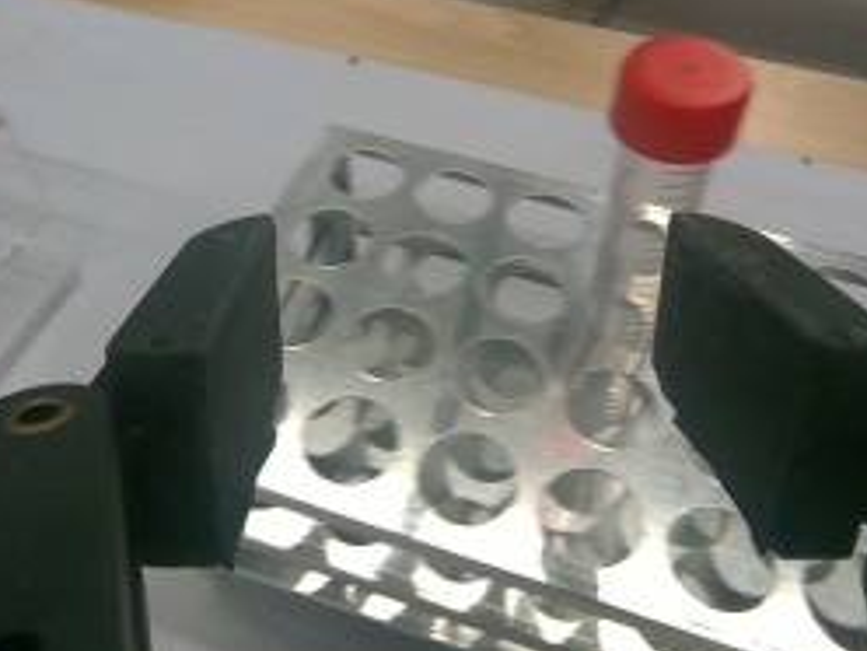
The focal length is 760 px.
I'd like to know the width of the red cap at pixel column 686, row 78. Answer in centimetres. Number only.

1.9

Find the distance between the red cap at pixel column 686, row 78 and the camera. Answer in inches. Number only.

4.7

